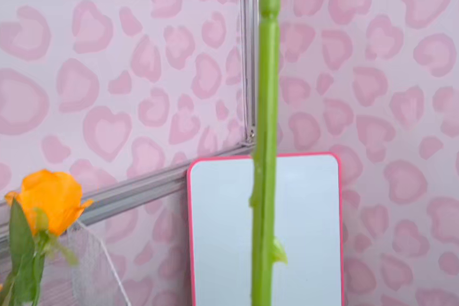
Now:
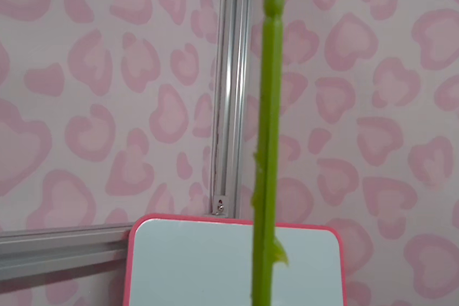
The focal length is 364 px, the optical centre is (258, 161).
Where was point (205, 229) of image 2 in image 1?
[237, 164]
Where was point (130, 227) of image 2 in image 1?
[187, 167]
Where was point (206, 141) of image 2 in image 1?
[238, 86]
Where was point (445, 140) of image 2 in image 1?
[419, 89]
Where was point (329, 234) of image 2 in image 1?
[331, 157]
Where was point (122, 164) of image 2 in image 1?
[177, 122]
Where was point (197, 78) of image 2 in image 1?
[225, 38]
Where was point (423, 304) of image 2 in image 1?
[394, 207]
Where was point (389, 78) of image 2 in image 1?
[379, 33]
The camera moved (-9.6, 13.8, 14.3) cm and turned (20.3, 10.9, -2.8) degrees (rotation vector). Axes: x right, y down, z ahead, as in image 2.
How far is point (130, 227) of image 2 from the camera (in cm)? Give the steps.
Same point in image 1: (187, 167)
Lens distortion: small
Corrected for the turn = (187, 167) rotated by (-20.3, -10.9, 2.8) degrees = (99, 302)
Shift in y = 302 − 227 = 75 px
Pixels from centre = 302 − 161 = 141 px
Depth = (focal length × move down − pixels from centre × move ahead) ÷ shift = (364 × 13.8 − 141 × 14.3) ÷ 75 = (5023.2 − 2016.3) ÷ 75 = 3006.9 ÷ 75 = 40.1 cm
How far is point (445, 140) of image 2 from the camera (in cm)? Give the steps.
Same point in image 1: (419, 89)
Lens distortion: small, but non-square pixels can throw off triangulation
Depth by eye ≈ 45.0 cm
